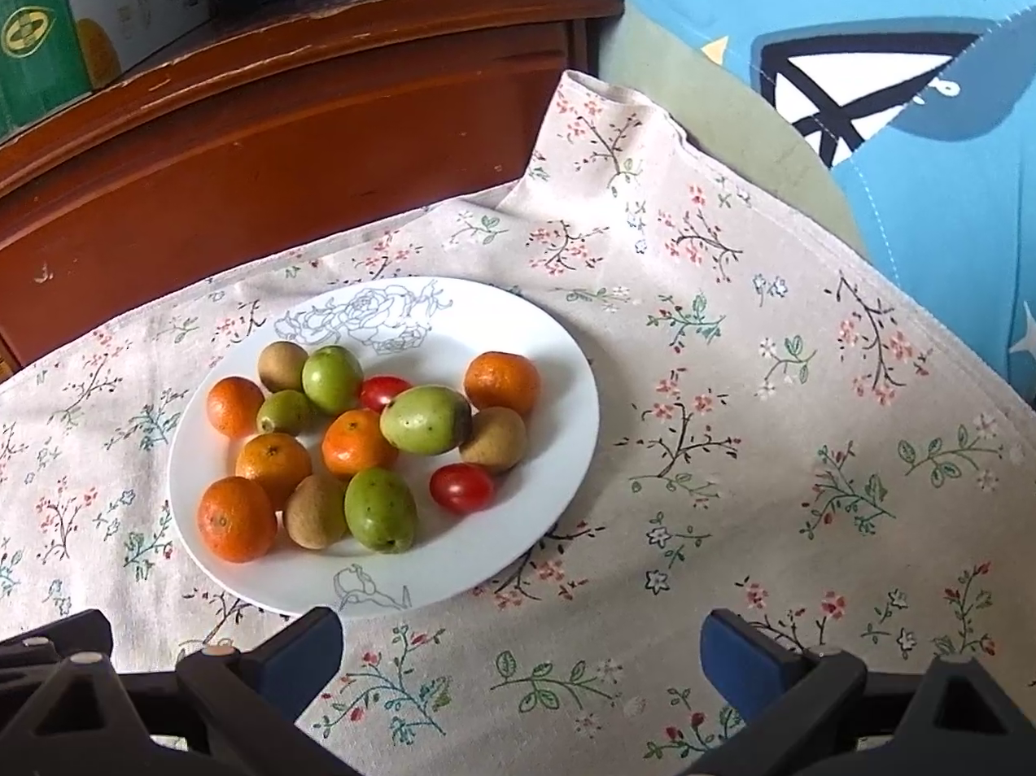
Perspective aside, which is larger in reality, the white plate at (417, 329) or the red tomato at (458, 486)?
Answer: The white plate
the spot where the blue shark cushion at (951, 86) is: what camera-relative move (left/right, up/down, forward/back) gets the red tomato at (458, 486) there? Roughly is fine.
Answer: Right 0.17 meters / up 0.13 meters / back 0.11 meters
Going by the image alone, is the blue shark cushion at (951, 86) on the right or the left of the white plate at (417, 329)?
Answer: Right
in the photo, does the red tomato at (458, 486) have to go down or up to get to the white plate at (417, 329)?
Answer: Up
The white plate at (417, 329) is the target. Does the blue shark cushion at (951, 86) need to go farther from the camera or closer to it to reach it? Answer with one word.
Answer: Farther
